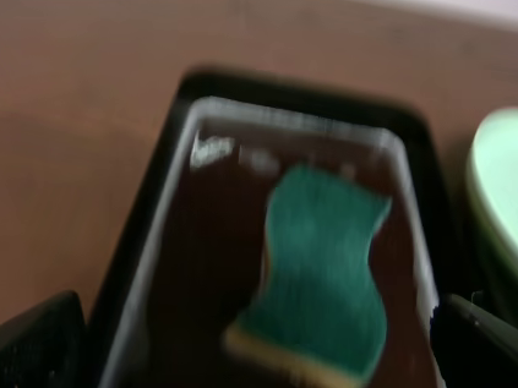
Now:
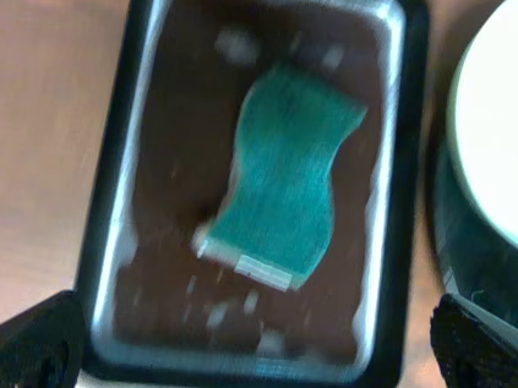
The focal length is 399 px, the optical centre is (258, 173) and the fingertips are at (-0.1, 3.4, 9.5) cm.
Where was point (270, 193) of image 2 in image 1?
[309, 275]
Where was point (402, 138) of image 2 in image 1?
[433, 234]
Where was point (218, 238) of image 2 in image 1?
[252, 329]
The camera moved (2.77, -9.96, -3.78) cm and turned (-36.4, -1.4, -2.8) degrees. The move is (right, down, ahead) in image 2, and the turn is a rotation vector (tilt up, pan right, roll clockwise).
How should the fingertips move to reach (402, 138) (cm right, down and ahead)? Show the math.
Match in image 1: (433, 234)
Lens distortion: small
Without the rotation = (433, 234) rotated by (36.4, 1.4, 2.8) degrees = (468, -27)
Parallax in y = -27 - 138 = -165 px
Pixels from centre = -27 - 173 = -200 px
Depth = (focal length * move down - pixels from centre * move ahead) / parallax = (399 * (-9.96) - (-200) * (-3.78)) / (-165) = (-3974.04 - 756) / (-165) = -4730.04 / (-165) = 28.7 cm
Right of the camera = (x - centre x) * depth / focal length = (402 - 258) * 28.7 / 399 = 10.4 cm
Down from the camera = (y - centre y) * depth / focal length = (138 - 173) * 28.7 / 399 = -2.5 cm
From the fingertips = (right, down, depth) - fingertips = (10.4, -2.5, 28.7) - (-0.1, 3.4, 9.5) = (10.5, -5.9, 19.2) cm
Is that point where the fingertips would close? no
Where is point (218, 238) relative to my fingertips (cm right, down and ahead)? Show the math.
Match in image 1: (252, 329)
Lens distortion: small
Without the rotation = (252, 329) rotated by (36.4, 1.4, 2.8) degrees = (261, 66)
Parallax in y = 66 - 238 = -172 px
Pixels from centre = 66 - 173 = -107 px
Depth = (focal length * move down - pixels from centre * move ahead) / parallax = (399 * (-9.96) - (-107) * (-3.78)) / (-172) = (-3974.04 - 404.46) / (-172) = -4378.5 / (-172) = 25.5 cm
Right of the camera = (x - centre x) * depth / focal length = (218 - 258) * 25.5 / 399 = -2.6 cm
Down from the camera = (y - centre y) * depth / focal length = (238 - 173) * 25.5 / 399 = 4.2 cm
From the fingertips = (right, down, depth) - fingertips = (-2.6, 4.2, 25.5) - (-0.1, 3.4, 9.5) = (-2.5, 0.8, 16.0) cm
Is that point where the fingertips would close? no
